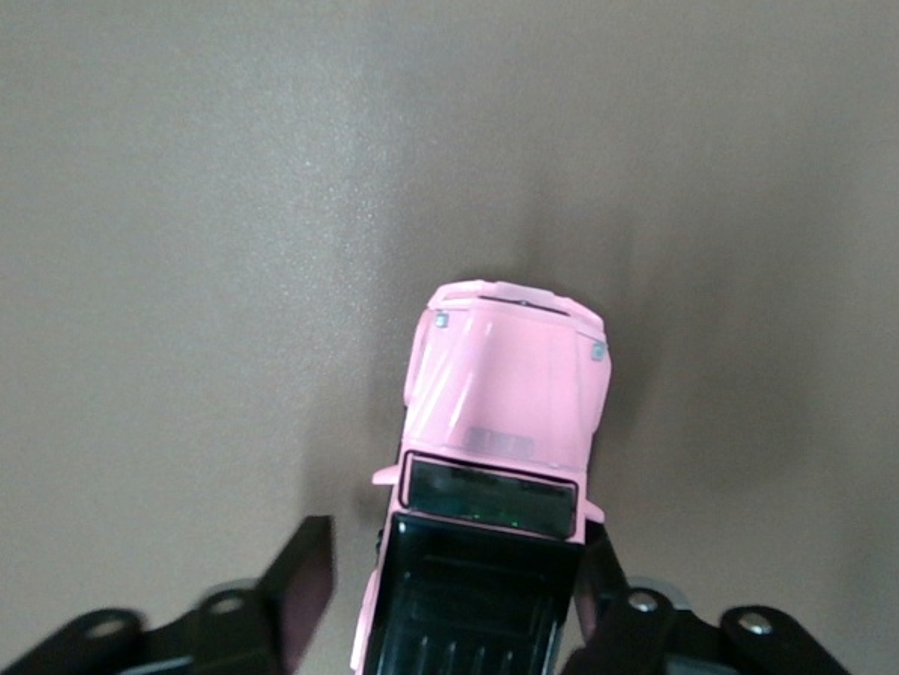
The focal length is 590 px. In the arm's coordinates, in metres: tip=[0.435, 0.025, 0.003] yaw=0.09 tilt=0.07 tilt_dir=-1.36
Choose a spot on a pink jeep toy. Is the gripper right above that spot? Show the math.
Pink jeep toy: pixel (480, 547)
Going straight down, the gripper lands at: (450, 540)
Gap right in the image ≈ 0.010 m
Gap up in the image ≈ 0.018 m
Image right, in the arm's axes = (cos(yaw), sin(yaw)) = (cos(0.09), sin(0.09)) = (0.996, 0.090)
Image up, in the arm's axes = (-sin(yaw), cos(yaw)) = (-0.090, 0.996)
Move = gap right · image right + gap up · image up = 0.010 · (0.996, 0.090) + 0.018 · (-0.090, 0.996) = (0.008, 0.019) m
Target = tip + move = (0.435, 0.025) + (0.008, 0.019) = (0.443, 0.044) m
Length of the move = √(0.008² + 0.019²) = 0.021 m
Lined up (within 0.02 m)? 0.021 ≥ 0.02, so no
